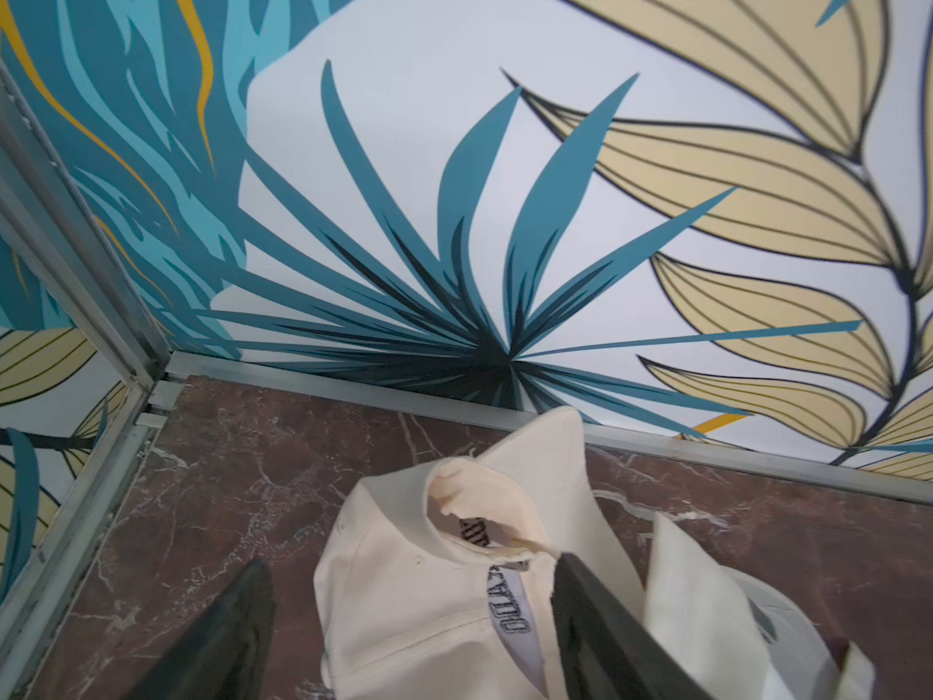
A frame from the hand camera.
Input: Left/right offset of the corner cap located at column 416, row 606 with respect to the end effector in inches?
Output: I'd say 0.1 inches to the right.
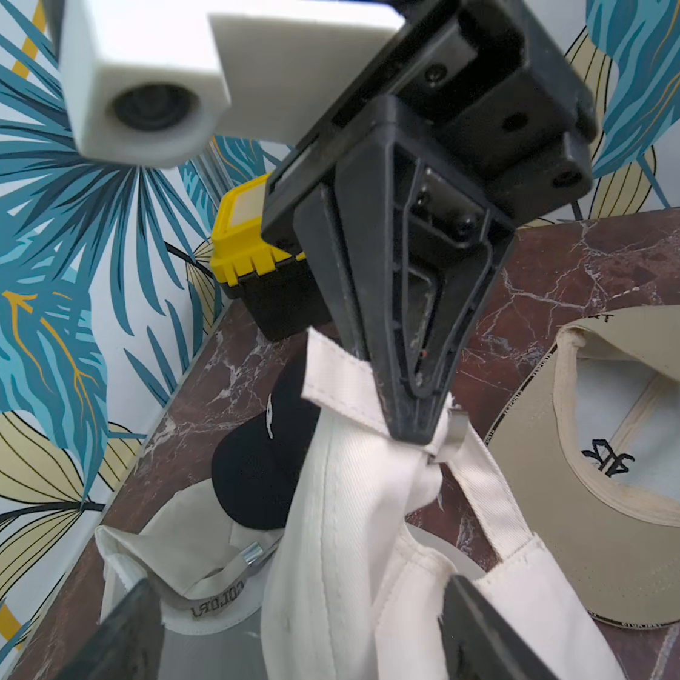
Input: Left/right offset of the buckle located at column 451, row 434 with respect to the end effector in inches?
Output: I'd say 2.0 inches to the right.
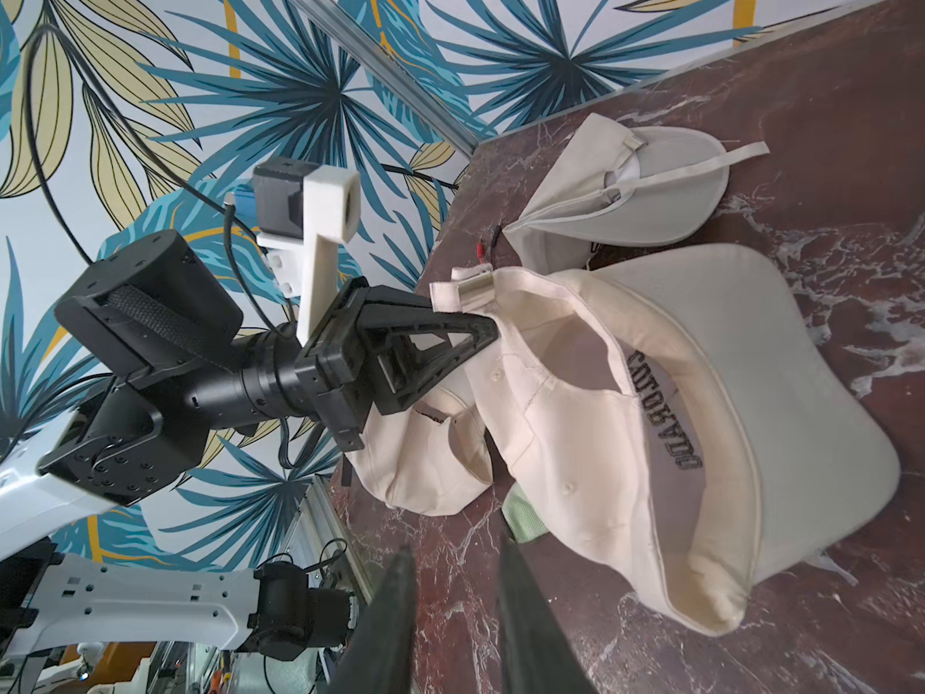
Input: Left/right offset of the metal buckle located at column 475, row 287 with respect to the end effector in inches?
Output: I'd say 0.4 inches to the right.
